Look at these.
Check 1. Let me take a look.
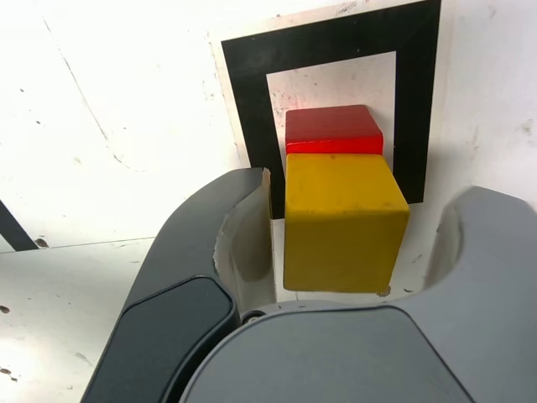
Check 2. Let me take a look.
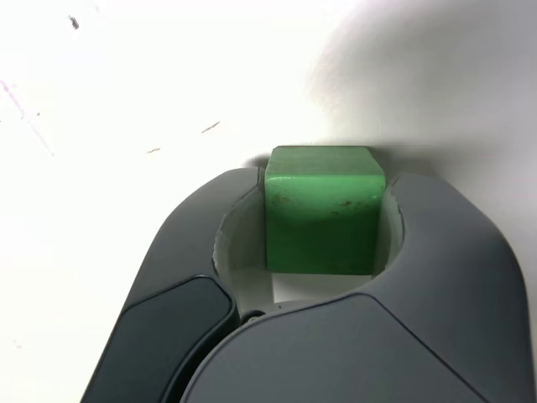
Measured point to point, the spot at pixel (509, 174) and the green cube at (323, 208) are 9 cm apart.
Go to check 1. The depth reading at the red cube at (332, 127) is 15 cm.
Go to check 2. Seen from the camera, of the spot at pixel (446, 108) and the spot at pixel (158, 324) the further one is the spot at pixel (446, 108).
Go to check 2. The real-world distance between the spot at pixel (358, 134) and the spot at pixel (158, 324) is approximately 11 cm.
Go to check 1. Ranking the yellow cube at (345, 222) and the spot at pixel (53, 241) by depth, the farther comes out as the spot at pixel (53, 241).
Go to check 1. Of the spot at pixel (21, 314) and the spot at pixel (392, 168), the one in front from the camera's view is the spot at pixel (392, 168).
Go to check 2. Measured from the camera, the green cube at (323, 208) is 11 cm away.
